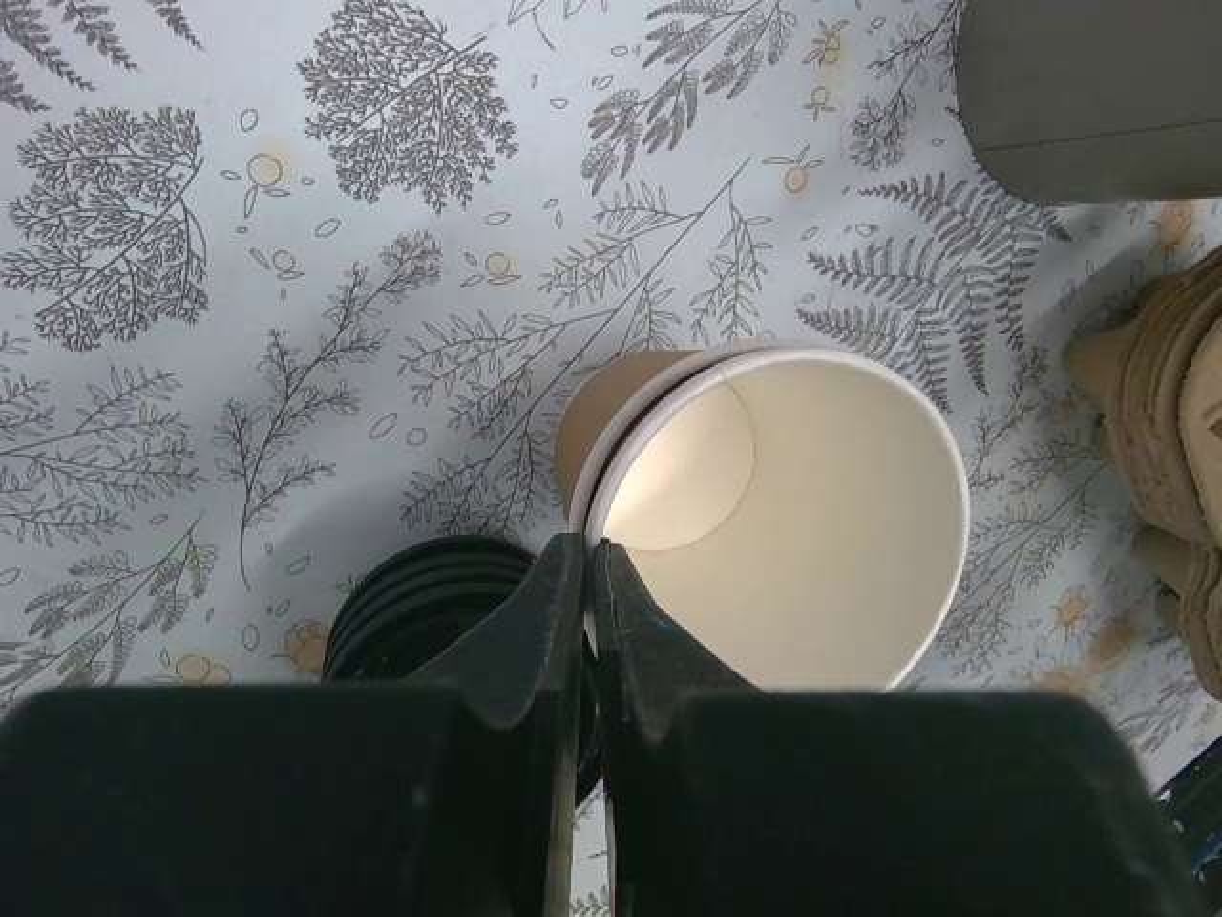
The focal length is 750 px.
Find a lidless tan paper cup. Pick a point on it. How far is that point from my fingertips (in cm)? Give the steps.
Where the fingertips would meet: at (589, 556), depth: about 14.9 cm
Lidless tan paper cup: at (778, 486), depth: about 21.4 cm
Ahead = object depth - fingertip depth = 21.4 - 14.9 = 6.5 cm
Right of the fingertips: about 5.3 cm
Down from the fingertips: about -1.2 cm
Total distance = sqrt(ahead^2 + right^2 + down^2) = sqrt(6.5^2 + 5.3^2 + (-1.2)^2) = 8.5 cm
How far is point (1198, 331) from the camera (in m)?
0.24
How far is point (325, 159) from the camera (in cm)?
21.9
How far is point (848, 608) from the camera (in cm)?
18.4
